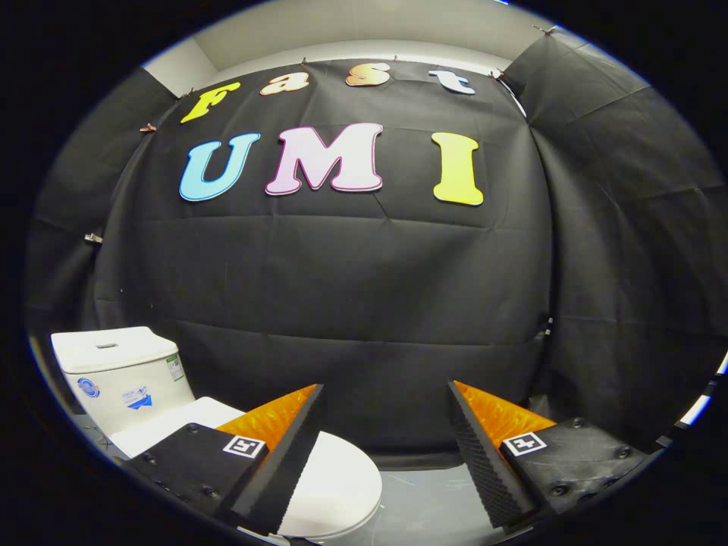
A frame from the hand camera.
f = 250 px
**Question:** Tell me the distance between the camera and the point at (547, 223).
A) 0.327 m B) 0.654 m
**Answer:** B) 0.654 m

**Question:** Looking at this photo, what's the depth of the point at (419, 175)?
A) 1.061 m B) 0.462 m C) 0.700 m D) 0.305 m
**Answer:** C) 0.700 m

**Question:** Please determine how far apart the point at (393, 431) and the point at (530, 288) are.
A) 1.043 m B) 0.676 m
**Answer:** B) 0.676 m

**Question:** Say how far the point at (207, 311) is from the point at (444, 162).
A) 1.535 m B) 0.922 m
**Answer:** B) 0.922 m

